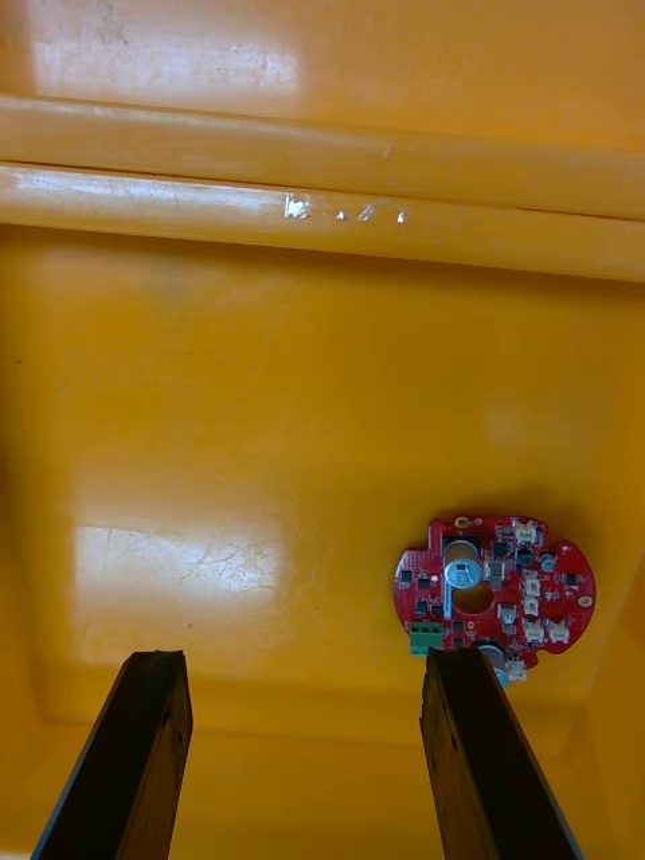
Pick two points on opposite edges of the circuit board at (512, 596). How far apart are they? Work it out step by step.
True span: about 9.5 cm
Opposite edges: (398, 567), (591, 617)
Apparent span = sqrt((591 - 398)^2 + (617 - 567)^2) = 199 px
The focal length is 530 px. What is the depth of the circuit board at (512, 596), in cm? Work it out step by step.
Depth = focal length * true span / apparent span = 530 * 9.5 / 199 = 25.3 cm
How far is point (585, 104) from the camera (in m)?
0.183
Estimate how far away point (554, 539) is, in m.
0.248
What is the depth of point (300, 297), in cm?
20.9
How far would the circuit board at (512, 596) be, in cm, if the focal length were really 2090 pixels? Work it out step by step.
Depth = focal length * true span / apparent span = 2090 * 9.5 / 199 = 99.8 cm
